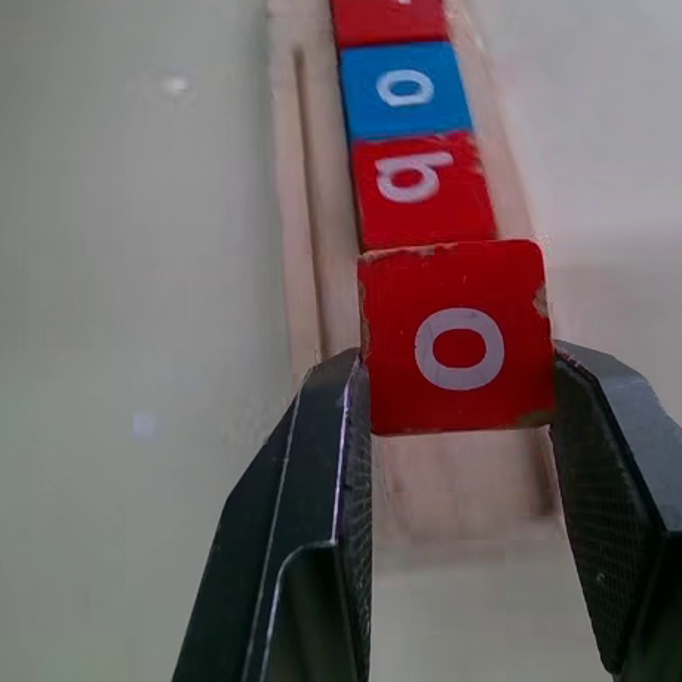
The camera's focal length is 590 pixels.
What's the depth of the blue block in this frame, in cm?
I'd say 15 centimeters.
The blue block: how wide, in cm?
I'd put it at 3 centimeters.
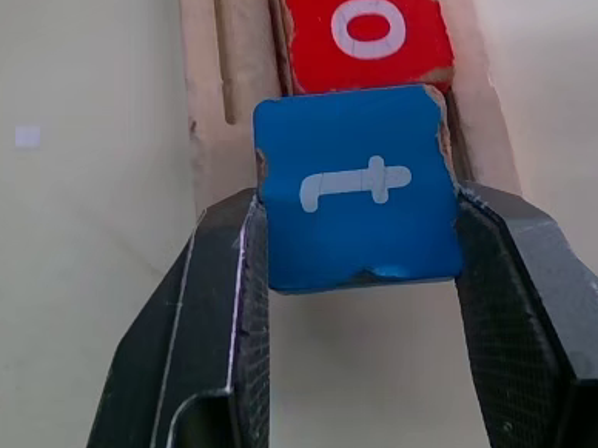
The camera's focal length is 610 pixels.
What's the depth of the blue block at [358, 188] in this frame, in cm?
I'd say 10 centimeters.
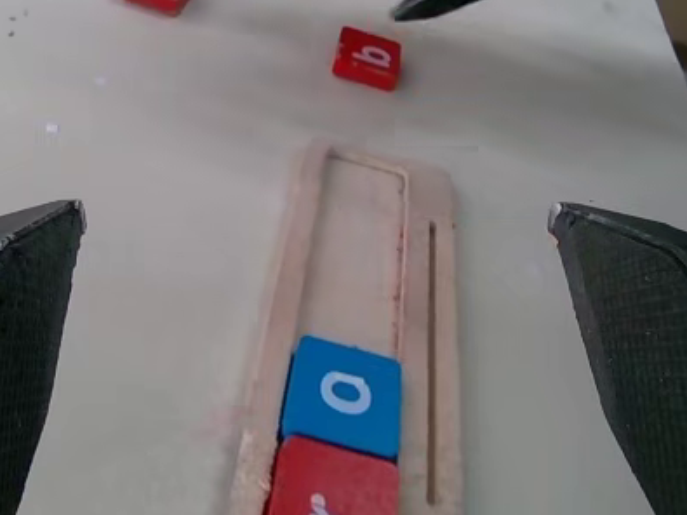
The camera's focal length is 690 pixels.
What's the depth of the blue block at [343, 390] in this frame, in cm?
I'd say 19 centimeters.
